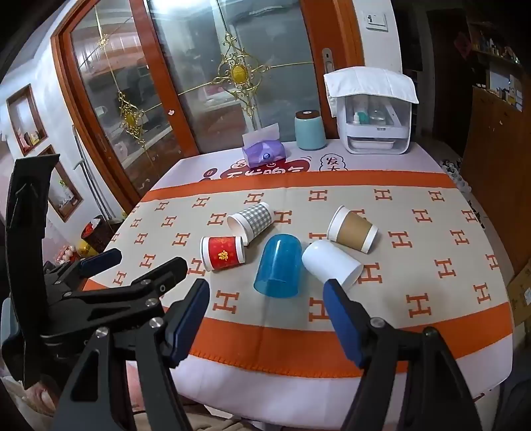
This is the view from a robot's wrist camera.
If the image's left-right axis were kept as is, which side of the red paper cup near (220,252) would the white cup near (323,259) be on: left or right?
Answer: right
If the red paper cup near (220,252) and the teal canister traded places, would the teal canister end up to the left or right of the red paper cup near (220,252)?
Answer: left
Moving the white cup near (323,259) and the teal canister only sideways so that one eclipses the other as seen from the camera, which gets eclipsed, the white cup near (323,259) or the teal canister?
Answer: the teal canister
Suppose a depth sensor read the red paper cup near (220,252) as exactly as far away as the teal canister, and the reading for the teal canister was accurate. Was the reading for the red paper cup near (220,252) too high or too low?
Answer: too high
